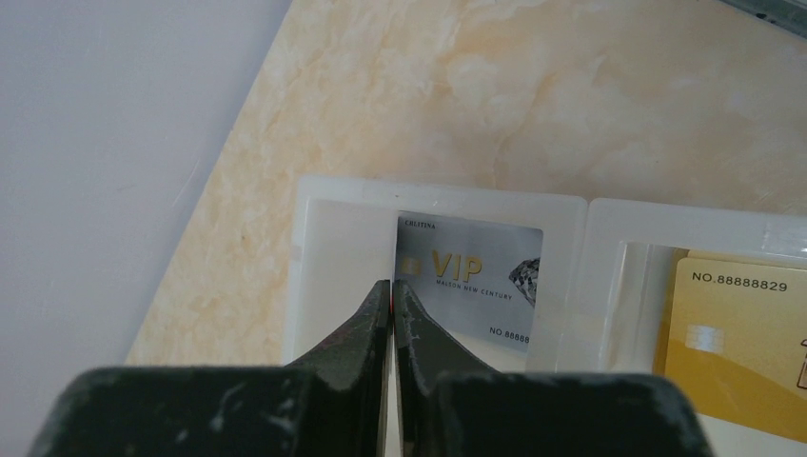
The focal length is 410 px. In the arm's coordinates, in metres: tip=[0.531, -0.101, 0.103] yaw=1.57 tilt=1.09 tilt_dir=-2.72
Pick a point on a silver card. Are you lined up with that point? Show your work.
Silver card: pixel (476, 276)
Going straight down, the gripper lands at: (460, 283)
Error right in the picture ≈ 0.007 m
Error up in the picture ≈ 0.003 m
Picture right, in the arm's axes = (cos(yaw), sin(yaw)) = (cos(1.57), sin(1.57)) = (0.001, 1.000)
Picture up, in the arm's axes = (-sin(yaw), cos(yaw)) = (-1.000, 0.001)
Move = error right × picture right + error up × picture up = 0.007 × (0.001, 1.000) + 0.003 × (-1.000, 0.001) = (-0.003, 0.007) m
Target = tip + move = (0.531, -0.101) + (-0.003, 0.007) = (0.528, -0.094) m
Distance to move = √((-0.003)² + 0.007²) = 0.008 m
Lined up (within 0.02 m)? 0.008 < 0.02, so yes
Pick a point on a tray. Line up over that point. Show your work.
Tray: pixel (571, 206)
Going straight down, the gripper lands at: (460, 283)
Error right in the picture ≈ 0.062 m
Error up in the picture ≈ 0.025 m
Picture right, in the arm's axes = (cos(yaw), sin(yaw)) = (cos(1.57), sin(1.57)) = (0.001, 1.000)
Picture up, in the arm's axes = (-sin(yaw), cos(yaw)) = (-1.000, 0.001)
Move = error right × picture right + error up × picture up = 0.062 × (0.001, 1.000) + 0.025 × (-1.000, 0.001) = (-0.025, 0.062) m
Target = tip + move = (0.531, -0.101) + (-0.025, 0.062) = (0.506, -0.039) m
Distance to move = √((-0.025)² + 0.062²) = 0.067 m
Lined up before the move (within 0.02 m)? 0.067 ≥ 0.02, so no
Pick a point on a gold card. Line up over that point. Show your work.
Gold card: pixel (742, 343)
Going straight down, the gripper lands at: (460, 283)
Error right in the picture ≈ 0.101 m
Error up in the picture ≈ -0.018 m
Picture right, in the arm's axes = (cos(yaw), sin(yaw)) = (cos(1.57), sin(1.57)) = (0.001, 1.000)
Picture up, in the arm's axes = (-sin(yaw), cos(yaw)) = (-1.000, 0.001)
Move = error right × picture right + error up × picture up = 0.101 × (0.001, 1.000) + (-0.018) × (-1.000, 0.001) = (0.018, 0.101) m
Target = tip + move = (0.531, -0.101) + (0.018, 0.101) = (0.549, 0.000) m
Distance to move = √(0.018² + 0.101²) = 0.103 m
Lined up before the move (within 0.02 m)? 0.103 ≥ 0.02, so no
